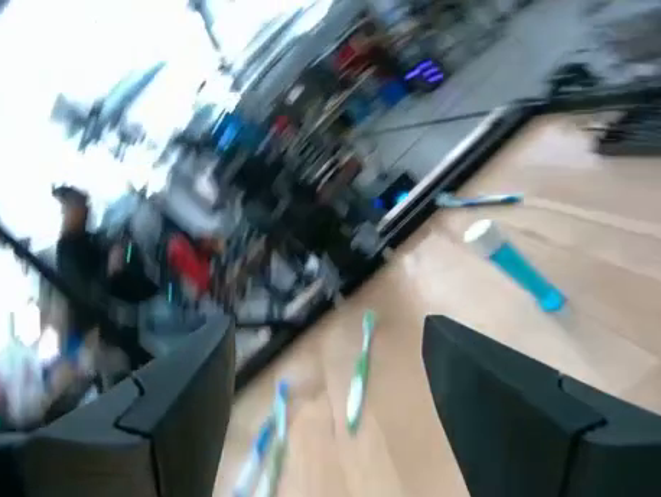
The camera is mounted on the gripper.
<question>If this photo were flipped top-to-bottom, which side of the toothbrush @ (361, 370) would the white cap @ (484, 237) be on: left or right?</question>
<answer>Right.</answer>
<question>A vertical partition drawn in the image halfway between the white cap @ (484, 237) and the toothbrush @ (361, 370) splits the picture in two. Which part holds the toothbrush @ (361, 370): left or right?</question>
<answer>Left.</answer>
<question>In a depth image where larger numbers mean farther from the camera, which would have the smaller value, the white cap @ (484, 237) or the toothbrush @ (361, 370)?</question>
<answer>The white cap.</answer>
<question>After rotating the image 180 degrees, would the white cap @ (484, 237) be shown lower than the toothbrush @ (361, 370)?</question>
<answer>Yes.</answer>
<question>Scanning this photo from bottom to top, which of the toothbrush @ (361, 370) or the white cap @ (484, 237) do you reach last?</question>
<answer>The white cap.</answer>
